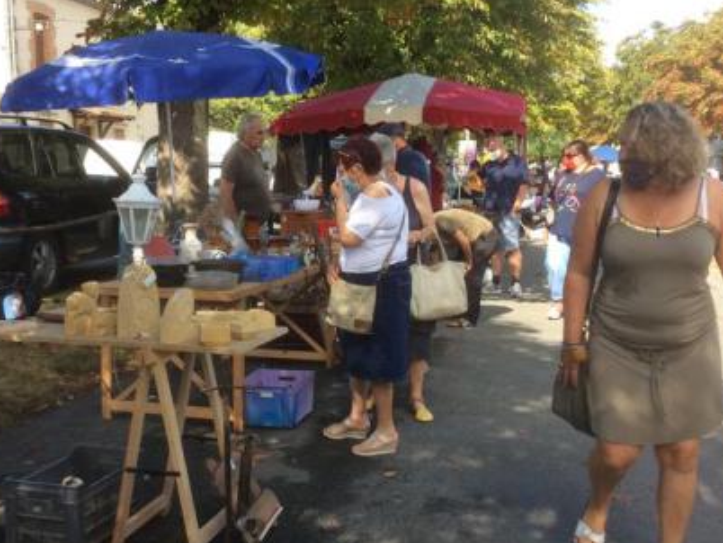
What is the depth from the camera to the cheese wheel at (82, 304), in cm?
386.9
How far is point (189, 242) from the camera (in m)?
6.000
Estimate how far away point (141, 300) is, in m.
3.764
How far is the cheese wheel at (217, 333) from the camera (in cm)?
371.5
